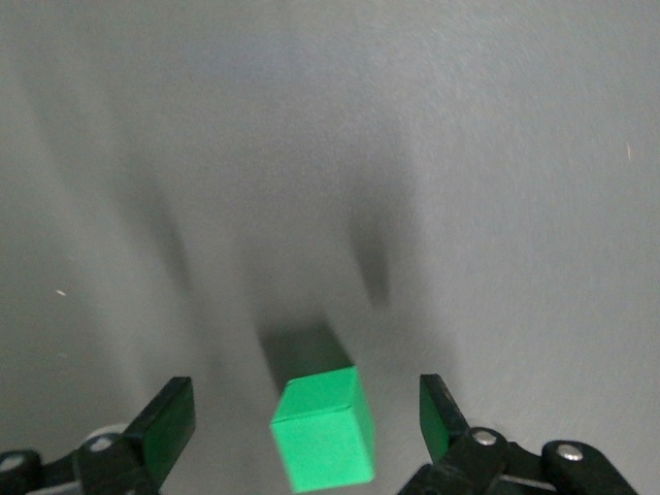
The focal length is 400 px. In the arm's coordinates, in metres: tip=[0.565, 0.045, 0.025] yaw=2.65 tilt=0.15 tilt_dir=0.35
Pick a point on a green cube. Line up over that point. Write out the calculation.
Green cube: pixel (323, 432)
Spot straight below the gripper: (309, 400)
Offset right in the picture ≈ 0.007 m
Offset up in the picture ≈ -0.010 m
Picture right, in the arm's axes = (cos(yaw), sin(yaw)) = (cos(2.65), sin(2.65)) = (-0.882, 0.472)
Picture up, in the arm's axes = (-sin(yaw), cos(yaw)) = (-0.472, -0.882)
Move = offset right × picture right + offset up × picture up = 0.007 × (-0.882, 0.472) + (-0.010) × (-0.472, -0.882) = (-0.001, 0.012) m
Target = tip + move = (0.565, 0.045) + (-0.001, 0.012) = (0.564, 0.057) m
Distance to move = √((-0.001)² + 0.012²) = 0.012 m
Lined up before moving (within 0.02 m)? 0.012 < 0.02, so yes
